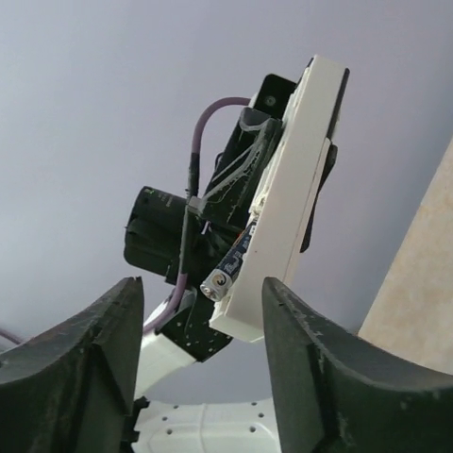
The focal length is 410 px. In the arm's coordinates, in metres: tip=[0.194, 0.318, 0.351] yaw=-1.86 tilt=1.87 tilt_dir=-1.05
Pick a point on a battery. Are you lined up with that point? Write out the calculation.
Battery: pixel (215, 287)
Going straight down, the gripper lands: right of the picture
Gap right in the picture: about -0.002 m
Gap up in the picture: about 0.020 m
Picture right, in the arm's axes = (cos(yaw), sin(yaw)) = (cos(-1.86), sin(-1.86)) = (-0.285, -0.958)
Picture up, in the arm's axes = (-sin(yaw), cos(yaw)) = (0.958, -0.285)
Move = gap right * picture right + gap up * picture up = -0.002 * (-0.285, -0.958) + 0.020 * (0.958, -0.285) = (0.020, -0.004) m
Target = tip + move = (0.194, 0.318) + (0.020, -0.004) = (0.214, 0.314) m
Length of the move = sqrt(0.020^2 + (-0.004)^2) = 0.02040 m
Lined up (within 0.02 m)? 0.02040 >= 0.02, so no
